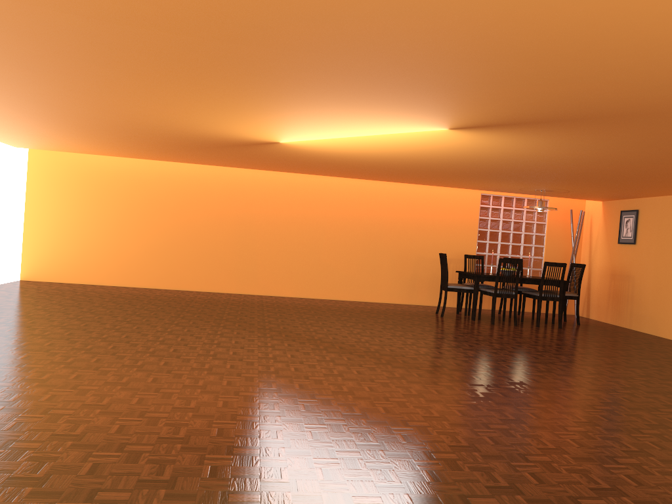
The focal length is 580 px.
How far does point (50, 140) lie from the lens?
6406 millimetres

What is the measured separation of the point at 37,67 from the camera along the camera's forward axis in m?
3.26

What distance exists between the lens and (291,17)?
2219 millimetres

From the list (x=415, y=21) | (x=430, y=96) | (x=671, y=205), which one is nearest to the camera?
(x=415, y=21)

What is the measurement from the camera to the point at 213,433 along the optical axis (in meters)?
2.53

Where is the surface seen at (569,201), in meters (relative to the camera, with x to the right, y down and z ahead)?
(3.53, -0.76, 8.81)

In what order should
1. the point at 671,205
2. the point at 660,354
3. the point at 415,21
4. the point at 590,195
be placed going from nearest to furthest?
the point at 415,21 → the point at 660,354 → the point at 671,205 → the point at 590,195

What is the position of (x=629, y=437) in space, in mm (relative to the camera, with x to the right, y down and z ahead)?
(1482, 936, 2937)

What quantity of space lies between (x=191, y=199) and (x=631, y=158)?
18.1 ft

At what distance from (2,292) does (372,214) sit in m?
4.76

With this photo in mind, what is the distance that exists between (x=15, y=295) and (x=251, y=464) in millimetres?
5158

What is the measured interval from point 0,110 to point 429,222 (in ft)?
18.5

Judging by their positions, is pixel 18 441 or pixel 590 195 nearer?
pixel 18 441

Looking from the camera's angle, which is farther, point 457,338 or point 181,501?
point 457,338

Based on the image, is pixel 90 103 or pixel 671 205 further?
pixel 671 205

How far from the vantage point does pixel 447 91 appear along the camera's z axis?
10.2ft

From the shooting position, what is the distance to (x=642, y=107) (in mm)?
3120

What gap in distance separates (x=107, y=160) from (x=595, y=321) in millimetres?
7081

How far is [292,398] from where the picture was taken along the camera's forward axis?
10.4 ft

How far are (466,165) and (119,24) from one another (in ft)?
13.3

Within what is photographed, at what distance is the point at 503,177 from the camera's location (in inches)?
258

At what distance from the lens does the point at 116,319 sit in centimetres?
525

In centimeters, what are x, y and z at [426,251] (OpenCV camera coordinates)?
(133, 0, 854)
